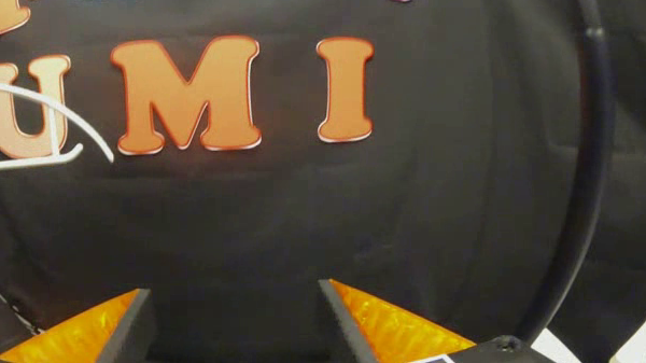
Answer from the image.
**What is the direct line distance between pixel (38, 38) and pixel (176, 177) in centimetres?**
58.2 centimetres

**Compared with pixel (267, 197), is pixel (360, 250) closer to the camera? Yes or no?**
no

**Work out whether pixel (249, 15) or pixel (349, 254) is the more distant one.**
pixel (349, 254)

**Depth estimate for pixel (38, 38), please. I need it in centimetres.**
58.6 centimetres

